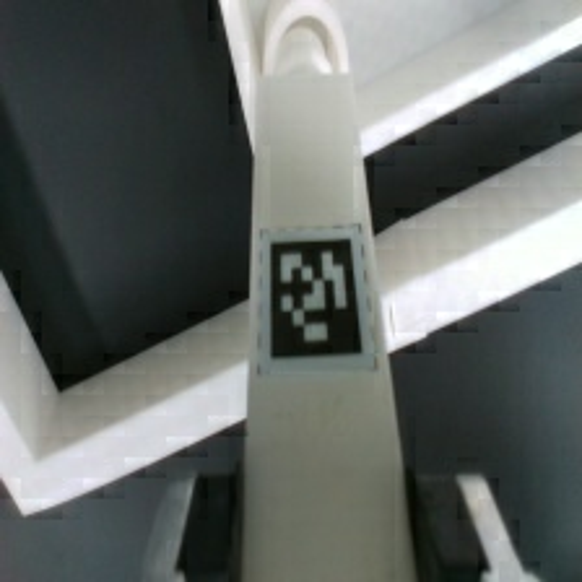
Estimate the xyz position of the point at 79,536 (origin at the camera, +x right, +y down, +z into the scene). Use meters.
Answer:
(-0.147, 0.096, 0.280)

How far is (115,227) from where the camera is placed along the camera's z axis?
0.21m

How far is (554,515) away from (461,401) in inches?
4.29

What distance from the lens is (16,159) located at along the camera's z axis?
0.639ft

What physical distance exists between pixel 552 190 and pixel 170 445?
0.20 m

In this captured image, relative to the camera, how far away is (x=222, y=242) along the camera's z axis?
8.47 inches

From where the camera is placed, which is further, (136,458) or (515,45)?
(136,458)

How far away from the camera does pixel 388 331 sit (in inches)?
7.92

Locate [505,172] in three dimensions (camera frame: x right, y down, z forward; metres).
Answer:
(0.106, -0.032, 0.208)

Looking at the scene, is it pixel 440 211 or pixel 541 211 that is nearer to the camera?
pixel 541 211

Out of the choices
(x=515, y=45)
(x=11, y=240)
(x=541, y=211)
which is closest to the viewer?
(x=515, y=45)

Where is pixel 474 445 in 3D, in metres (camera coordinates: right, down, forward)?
(0.119, 0.059, 0.273)

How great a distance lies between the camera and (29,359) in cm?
22.3

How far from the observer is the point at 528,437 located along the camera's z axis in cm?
27.3

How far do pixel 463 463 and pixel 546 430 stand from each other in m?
0.06

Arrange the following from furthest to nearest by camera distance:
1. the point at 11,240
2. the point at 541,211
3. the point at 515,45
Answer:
the point at 11,240 → the point at 541,211 → the point at 515,45

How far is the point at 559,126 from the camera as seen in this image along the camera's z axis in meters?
0.20

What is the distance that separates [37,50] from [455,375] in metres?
0.24

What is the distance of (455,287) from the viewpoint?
0.636 ft

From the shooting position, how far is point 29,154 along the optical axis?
0.19m

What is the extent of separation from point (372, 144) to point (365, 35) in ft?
0.10
